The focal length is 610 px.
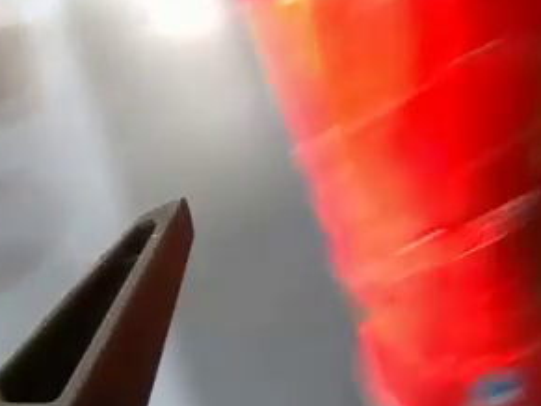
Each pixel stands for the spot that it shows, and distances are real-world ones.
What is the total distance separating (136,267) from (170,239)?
1.2 centimetres

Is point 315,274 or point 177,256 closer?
point 177,256

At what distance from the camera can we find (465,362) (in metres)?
0.128

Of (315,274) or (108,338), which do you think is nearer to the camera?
(108,338)

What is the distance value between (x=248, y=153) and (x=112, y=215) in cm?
6.3

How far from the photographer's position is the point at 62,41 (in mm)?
381

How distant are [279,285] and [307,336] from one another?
0.082 ft

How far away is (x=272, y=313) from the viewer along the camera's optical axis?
0.221m

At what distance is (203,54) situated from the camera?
13.56 inches

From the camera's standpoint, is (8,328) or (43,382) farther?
(8,328)

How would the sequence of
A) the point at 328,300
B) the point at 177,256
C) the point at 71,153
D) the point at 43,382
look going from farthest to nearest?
the point at 71,153, the point at 328,300, the point at 177,256, the point at 43,382

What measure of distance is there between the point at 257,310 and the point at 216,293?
19mm

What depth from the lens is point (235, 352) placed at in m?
0.214

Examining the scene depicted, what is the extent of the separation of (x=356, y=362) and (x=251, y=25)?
22.0 centimetres

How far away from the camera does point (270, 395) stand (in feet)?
0.656

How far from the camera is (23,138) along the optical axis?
12.79 inches

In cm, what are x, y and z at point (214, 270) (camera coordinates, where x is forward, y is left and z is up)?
(24.2, 2.0, -2.6)

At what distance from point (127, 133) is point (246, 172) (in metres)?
0.070

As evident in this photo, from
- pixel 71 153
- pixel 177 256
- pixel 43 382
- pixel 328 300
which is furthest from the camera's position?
pixel 71 153

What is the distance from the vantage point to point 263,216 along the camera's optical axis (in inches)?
10.03

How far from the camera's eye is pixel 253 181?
0.885 ft

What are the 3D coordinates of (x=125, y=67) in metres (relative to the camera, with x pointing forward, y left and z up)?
(0.350, 0.075, 0.071)

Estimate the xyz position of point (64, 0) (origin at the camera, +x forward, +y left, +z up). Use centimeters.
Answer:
(41.6, 12.5, 12.4)
